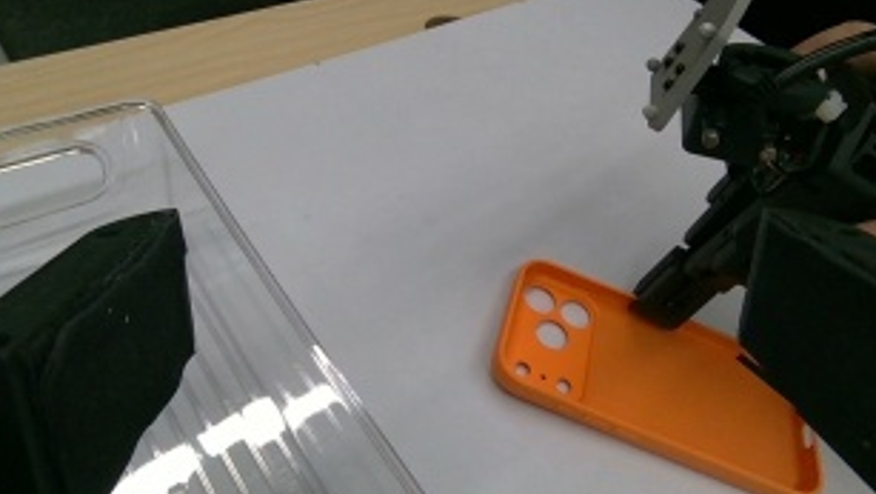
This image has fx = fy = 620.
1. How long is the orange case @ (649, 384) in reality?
Around 15 cm, longest side.
